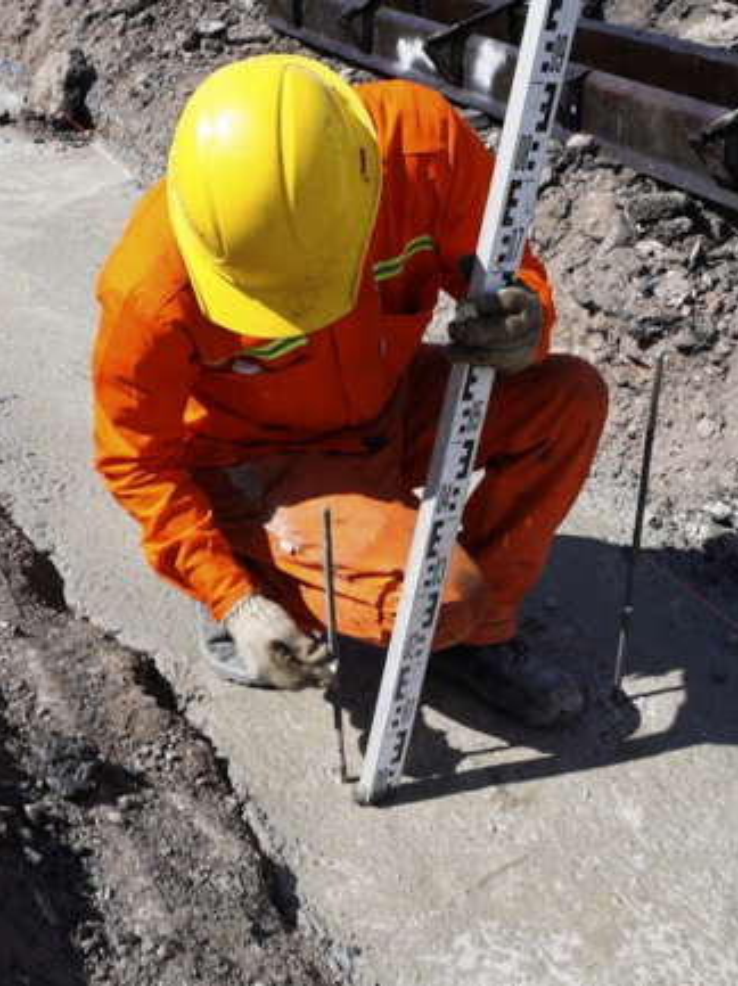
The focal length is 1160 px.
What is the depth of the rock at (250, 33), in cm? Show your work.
Opposite edges: (224, 39), (277, 36)
Real span ≈ 34.8 cm
Span in pixels = √((277 − 224)² + (39 − 36)²) = 53 px
Depth = focal length × real span / span in pixels = 1160 × 34.8 / 53 = 761.7 cm
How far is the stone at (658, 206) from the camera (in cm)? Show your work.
Opposite edges: (627, 213), (688, 198)
Real span ≈ 23.6 cm
Span in pixels = √((688 − 627)² + (213 − 198)²) = 63 px
Depth = focal length × real span / span in pixels = 1160 × 23.6 / 63 = 434.5 cm
